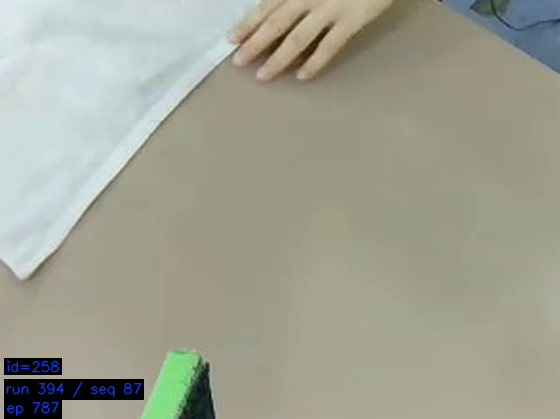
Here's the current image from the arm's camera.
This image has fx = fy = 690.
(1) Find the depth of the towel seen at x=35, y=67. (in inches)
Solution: 25.9 inches.
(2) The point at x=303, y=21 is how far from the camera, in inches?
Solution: 24.2 inches.
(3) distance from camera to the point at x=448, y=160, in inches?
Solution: 24.7 inches.
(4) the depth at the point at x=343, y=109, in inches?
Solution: 25.3 inches.
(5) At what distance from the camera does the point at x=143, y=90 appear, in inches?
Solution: 25.5 inches.
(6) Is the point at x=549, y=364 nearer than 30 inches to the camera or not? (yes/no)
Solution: Yes.
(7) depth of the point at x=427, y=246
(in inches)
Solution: 23.7 inches.
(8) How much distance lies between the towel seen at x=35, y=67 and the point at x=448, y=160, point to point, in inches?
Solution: 16.4 inches.
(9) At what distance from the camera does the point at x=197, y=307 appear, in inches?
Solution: 23.0 inches.
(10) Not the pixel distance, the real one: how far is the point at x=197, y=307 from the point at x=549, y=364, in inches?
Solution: 12.3 inches.
